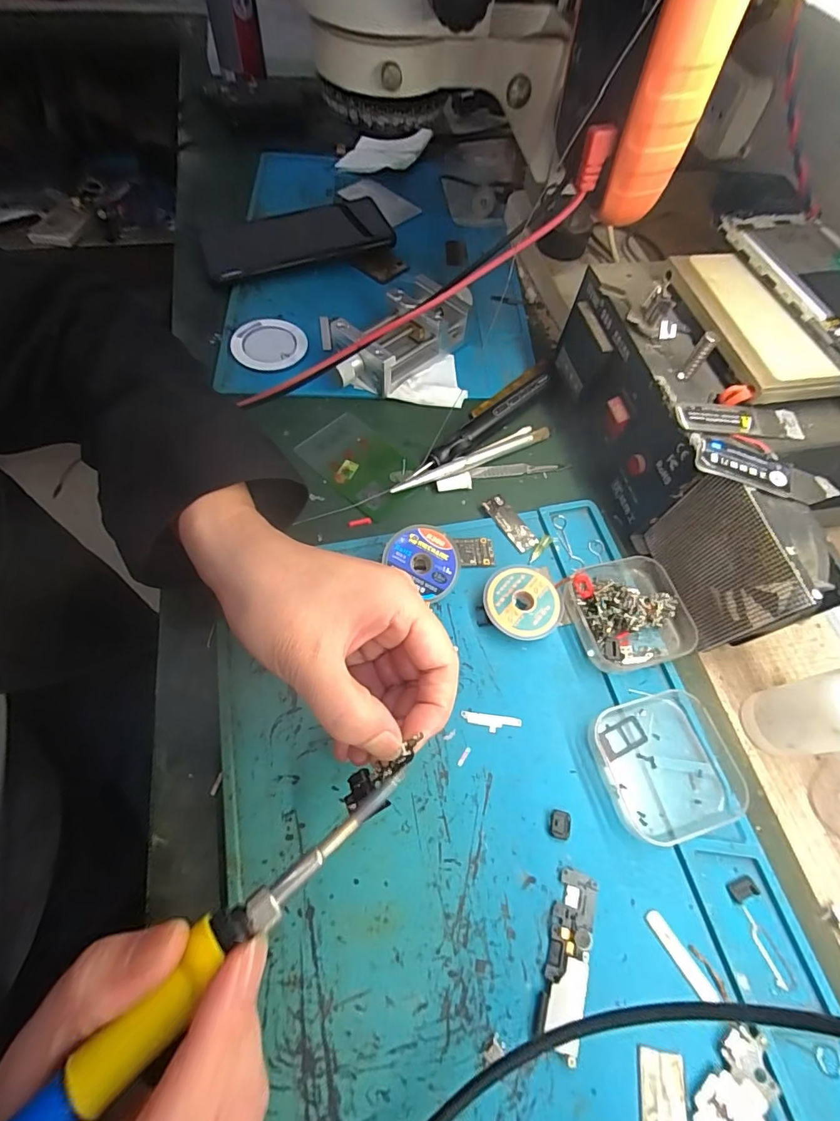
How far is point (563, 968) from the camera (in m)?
0.20
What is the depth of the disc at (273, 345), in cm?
37.1
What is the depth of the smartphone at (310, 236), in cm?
43.0
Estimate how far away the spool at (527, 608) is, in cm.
27.7
